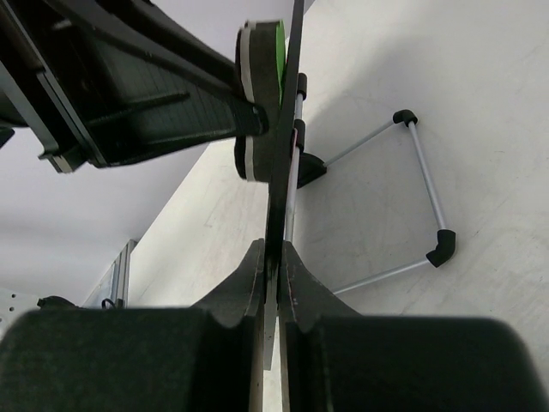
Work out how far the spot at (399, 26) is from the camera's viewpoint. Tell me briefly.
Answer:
Looks like 15.6 inches.
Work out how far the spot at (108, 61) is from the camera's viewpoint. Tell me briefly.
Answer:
Looks like 5.8 inches.
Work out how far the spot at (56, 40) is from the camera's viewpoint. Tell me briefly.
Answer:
Looks like 5.4 inches.
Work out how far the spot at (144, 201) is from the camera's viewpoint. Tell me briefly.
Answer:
Looks like 31.6 inches.
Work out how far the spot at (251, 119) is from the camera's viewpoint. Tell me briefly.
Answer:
Looks like 6.1 inches.
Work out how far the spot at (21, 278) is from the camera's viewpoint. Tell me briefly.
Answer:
Looks like 31.4 inches.
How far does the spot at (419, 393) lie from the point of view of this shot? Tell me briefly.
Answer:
Looks like 1.1 inches.
